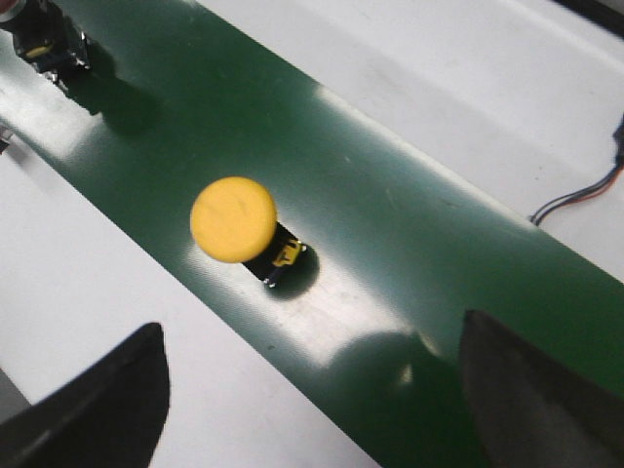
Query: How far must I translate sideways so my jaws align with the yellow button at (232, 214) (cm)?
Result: 3.0 cm to the left
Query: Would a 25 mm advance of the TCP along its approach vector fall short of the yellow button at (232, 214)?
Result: yep
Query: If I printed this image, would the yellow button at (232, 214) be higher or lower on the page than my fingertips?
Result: higher
